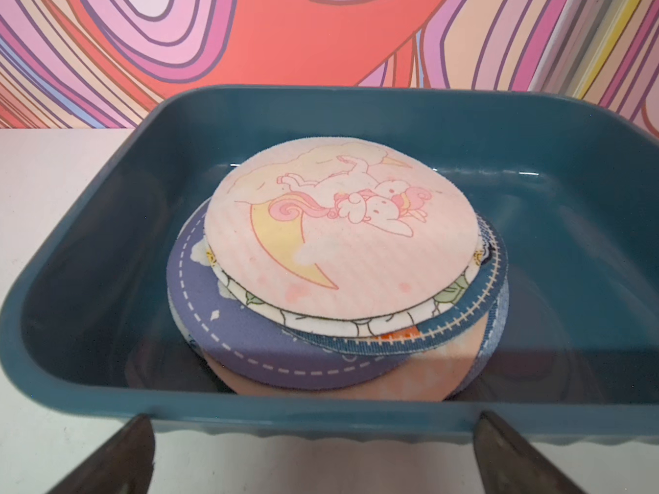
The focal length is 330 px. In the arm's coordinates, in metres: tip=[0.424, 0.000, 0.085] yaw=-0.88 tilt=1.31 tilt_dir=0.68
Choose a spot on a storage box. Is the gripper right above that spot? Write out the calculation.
Storage box: at (624, 235)
Spot straight below the gripper: (319, 431)
Error right in the image ≈ 0.219 m
Error up in the image ≈ 0.144 m
Image right, in the arm's axes = (cos(yaw), sin(yaw)) = (cos(-0.88), sin(-0.88)) = (0.637, -0.771)
Image up, in the arm's axes = (-sin(yaw), cos(yaw)) = (0.771, 0.637)
Move = error right × image right + error up × image up = 0.219 × (0.637, -0.771) + 0.144 × (0.771, 0.637) = (0.251, -0.077) m
New position = tip + move = (0.424, 0.000) + (0.251, -0.077) = (0.675, -0.077) m
Length of the move = √(0.251² + (-0.077)²) = 0.263 m
Lined up (within 0.02 m)? 0.263 ≥ 0.02, so no
